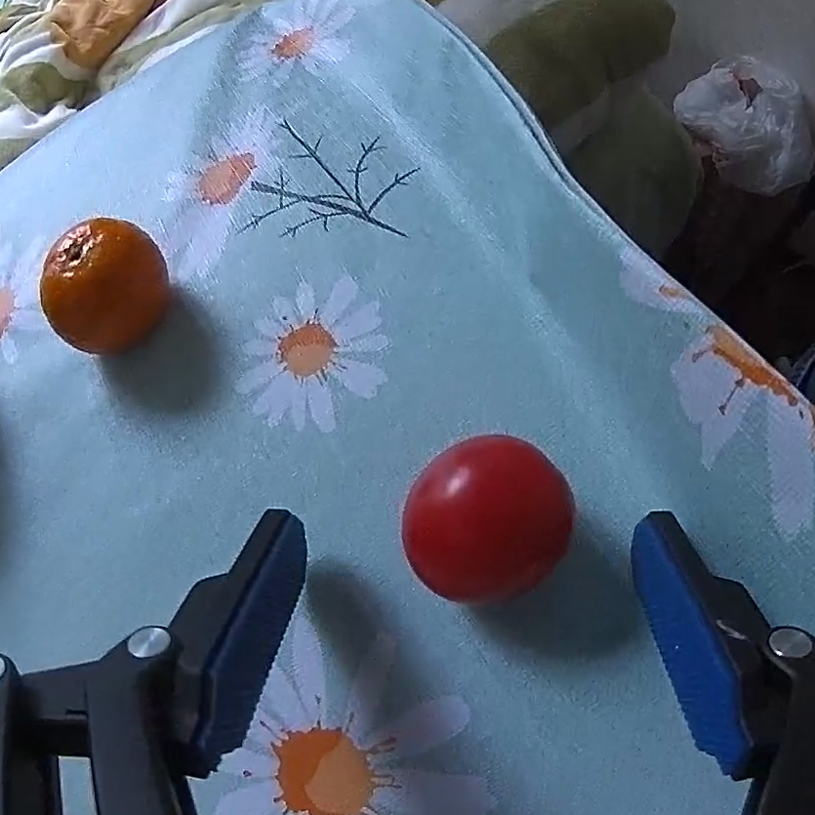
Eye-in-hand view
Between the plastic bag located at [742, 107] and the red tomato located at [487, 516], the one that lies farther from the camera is the plastic bag.
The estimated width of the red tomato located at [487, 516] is 3.2 centimetres.
